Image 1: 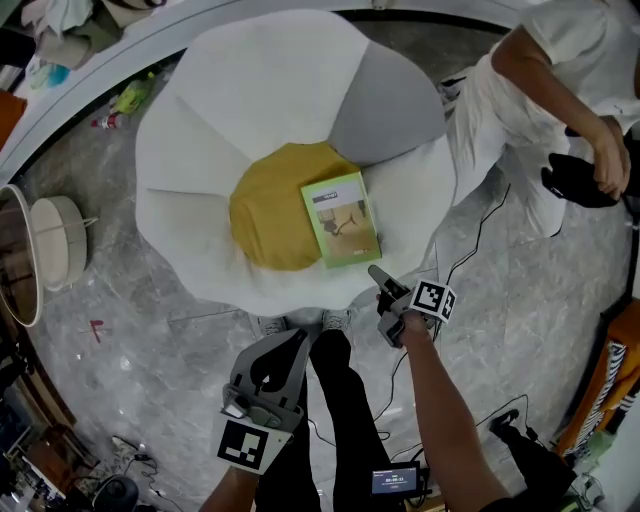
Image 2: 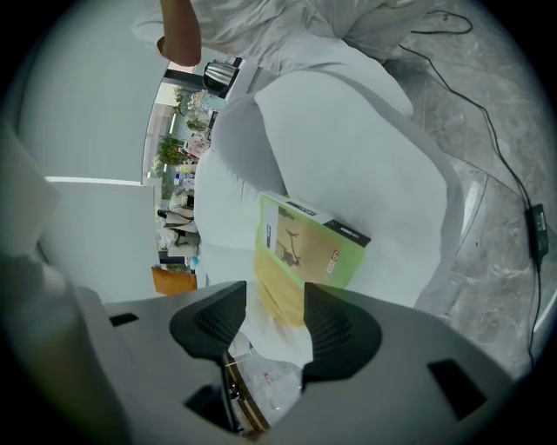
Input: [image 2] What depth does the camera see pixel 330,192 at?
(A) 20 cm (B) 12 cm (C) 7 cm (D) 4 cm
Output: (A)
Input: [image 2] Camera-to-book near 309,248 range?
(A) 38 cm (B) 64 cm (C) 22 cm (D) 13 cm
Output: (C)
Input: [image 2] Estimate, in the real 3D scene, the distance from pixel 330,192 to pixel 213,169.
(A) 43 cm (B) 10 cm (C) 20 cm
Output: (A)
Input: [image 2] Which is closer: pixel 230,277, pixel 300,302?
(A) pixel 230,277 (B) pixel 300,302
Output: (B)
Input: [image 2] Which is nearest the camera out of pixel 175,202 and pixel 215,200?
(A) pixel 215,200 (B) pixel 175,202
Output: (A)
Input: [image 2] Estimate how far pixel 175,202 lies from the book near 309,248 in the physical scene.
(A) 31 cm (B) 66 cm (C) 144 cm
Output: (C)
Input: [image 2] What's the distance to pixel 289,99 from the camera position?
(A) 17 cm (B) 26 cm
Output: (A)
